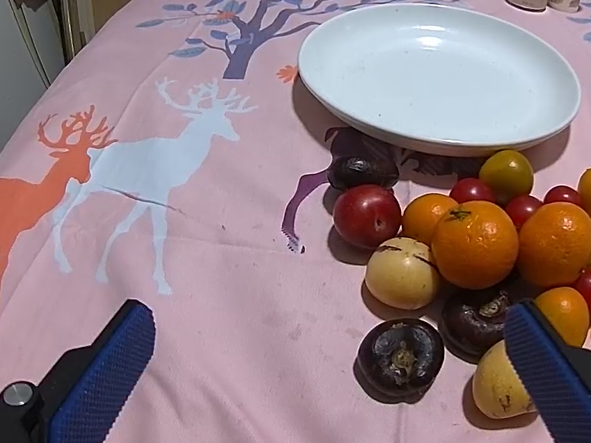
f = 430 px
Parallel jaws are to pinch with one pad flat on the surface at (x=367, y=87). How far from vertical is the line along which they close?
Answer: roughly 2°
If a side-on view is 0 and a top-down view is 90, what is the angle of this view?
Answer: roughly 48°
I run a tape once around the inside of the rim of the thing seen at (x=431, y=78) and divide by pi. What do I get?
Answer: roughly 248 mm
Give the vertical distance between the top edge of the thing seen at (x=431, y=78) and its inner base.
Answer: roughly 29 mm
